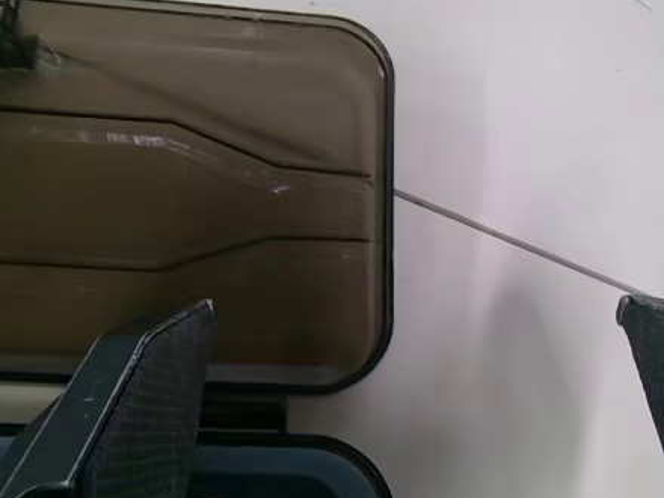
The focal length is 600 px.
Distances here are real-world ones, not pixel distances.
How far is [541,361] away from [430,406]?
0.028 metres

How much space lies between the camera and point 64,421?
2.42 inches

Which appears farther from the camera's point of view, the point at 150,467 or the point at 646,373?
the point at 646,373

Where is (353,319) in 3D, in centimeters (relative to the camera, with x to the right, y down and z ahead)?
(0.5, 1.5, 12.3)

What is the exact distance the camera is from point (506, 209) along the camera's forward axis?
150 millimetres

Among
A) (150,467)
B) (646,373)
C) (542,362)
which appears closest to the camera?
(150,467)

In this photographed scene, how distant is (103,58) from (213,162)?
0.118 ft

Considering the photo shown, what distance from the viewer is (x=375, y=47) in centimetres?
14.8

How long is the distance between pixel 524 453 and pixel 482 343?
25 millimetres

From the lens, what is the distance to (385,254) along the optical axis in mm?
132

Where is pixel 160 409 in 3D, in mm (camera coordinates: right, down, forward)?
(-22, 21, 75)

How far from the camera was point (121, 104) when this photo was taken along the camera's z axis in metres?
0.132

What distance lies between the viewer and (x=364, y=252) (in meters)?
0.129

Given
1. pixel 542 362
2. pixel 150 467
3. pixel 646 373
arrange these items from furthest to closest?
pixel 542 362, pixel 646 373, pixel 150 467

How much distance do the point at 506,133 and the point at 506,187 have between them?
0.018 m

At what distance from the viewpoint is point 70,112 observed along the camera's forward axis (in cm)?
13.0

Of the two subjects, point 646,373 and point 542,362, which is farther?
point 542,362

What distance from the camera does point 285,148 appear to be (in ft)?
0.438

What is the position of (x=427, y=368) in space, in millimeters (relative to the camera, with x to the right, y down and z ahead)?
(20, 26, 126)

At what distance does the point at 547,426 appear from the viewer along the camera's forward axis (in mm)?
123

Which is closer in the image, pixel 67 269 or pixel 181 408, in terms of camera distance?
pixel 181 408

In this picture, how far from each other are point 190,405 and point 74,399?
0.087 feet

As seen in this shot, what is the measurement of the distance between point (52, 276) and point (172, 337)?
0.044 m
